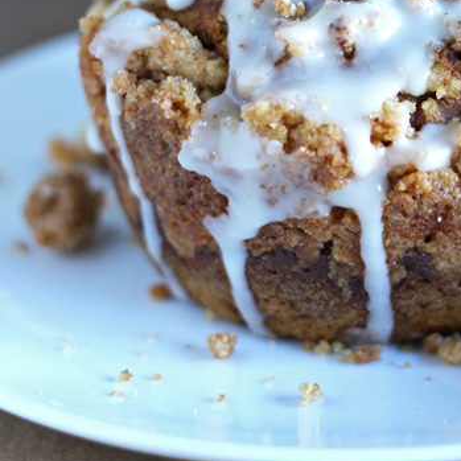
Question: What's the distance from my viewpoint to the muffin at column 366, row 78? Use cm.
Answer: About 30.5cm from the camera.

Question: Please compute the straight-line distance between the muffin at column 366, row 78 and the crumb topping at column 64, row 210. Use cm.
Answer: The distance is about 6.3cm.

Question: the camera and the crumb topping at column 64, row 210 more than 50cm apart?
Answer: nope

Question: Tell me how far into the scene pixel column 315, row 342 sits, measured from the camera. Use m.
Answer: Estimated at 0.322m.

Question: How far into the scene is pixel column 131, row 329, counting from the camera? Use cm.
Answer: Depth: 32.3cm.

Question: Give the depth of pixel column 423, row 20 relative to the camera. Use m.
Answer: It's roughly 0.311m from the lens.

